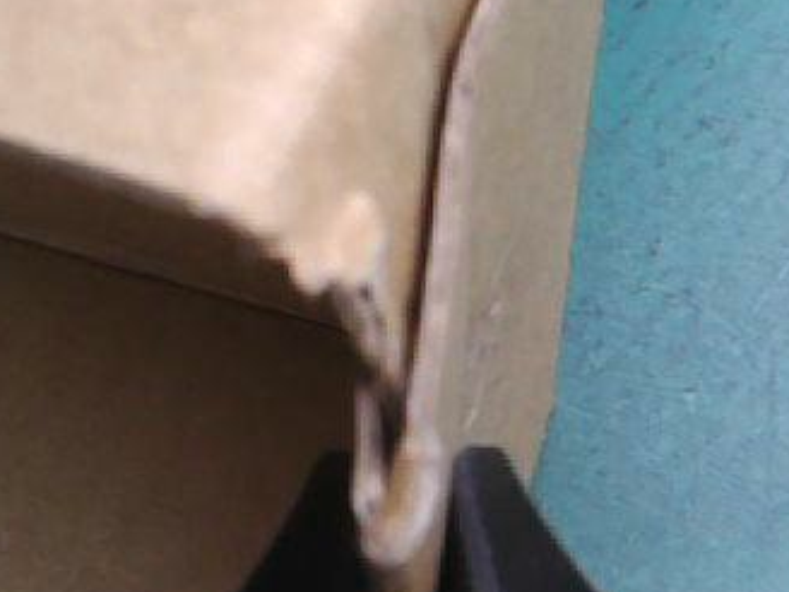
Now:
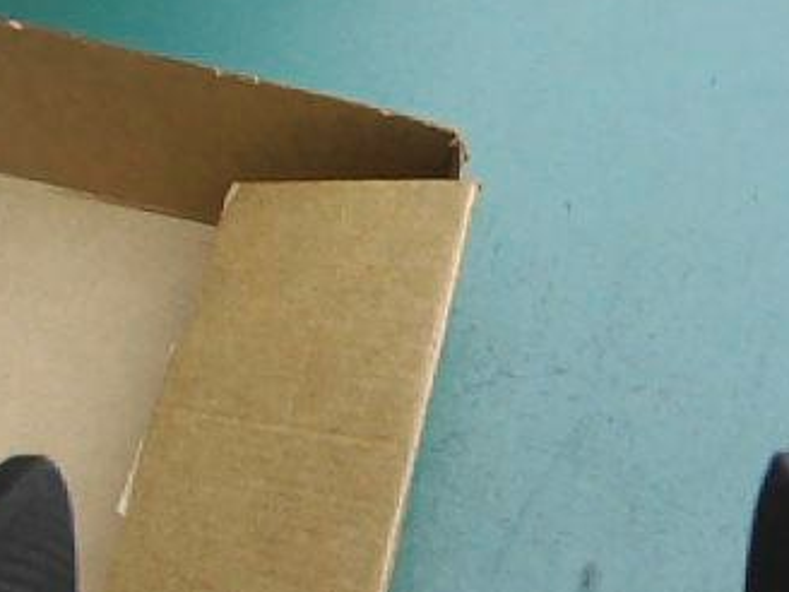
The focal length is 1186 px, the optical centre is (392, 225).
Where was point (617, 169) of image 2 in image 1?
out of view
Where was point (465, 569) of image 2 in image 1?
out of view
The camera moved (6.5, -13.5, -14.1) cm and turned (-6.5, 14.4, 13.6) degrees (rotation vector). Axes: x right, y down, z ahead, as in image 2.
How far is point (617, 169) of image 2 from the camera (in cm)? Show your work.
Same point in image 1: out of view, so can't triangulate
Depth ~ 48.7 cm
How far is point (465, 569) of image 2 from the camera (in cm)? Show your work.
Same point in image 1: out of view, so can't triangulate
Depth ~ 42.5 cm
